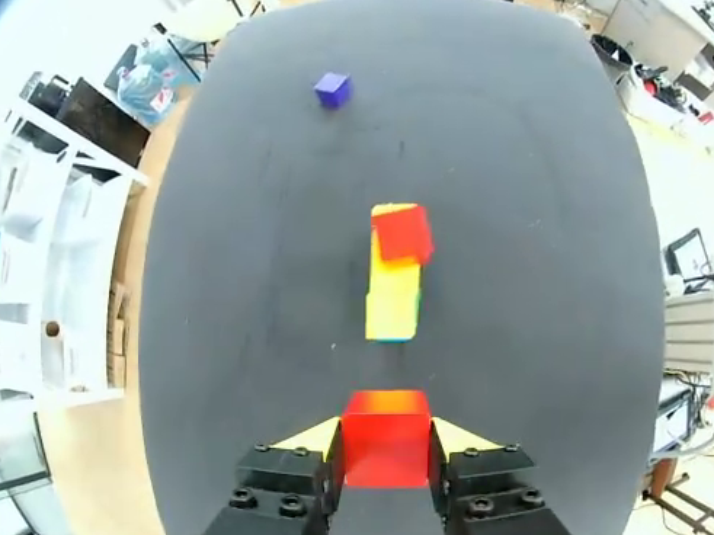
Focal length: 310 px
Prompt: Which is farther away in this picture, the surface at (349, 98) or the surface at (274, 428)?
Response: The surface at (349, 98).

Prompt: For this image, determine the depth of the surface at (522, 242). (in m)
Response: 0.277 meters.

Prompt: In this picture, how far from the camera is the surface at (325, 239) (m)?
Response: 0.312 meters.

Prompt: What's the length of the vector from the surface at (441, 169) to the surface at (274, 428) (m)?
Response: 0.324 meters.

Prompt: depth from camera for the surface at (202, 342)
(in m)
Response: 0.313 meters.

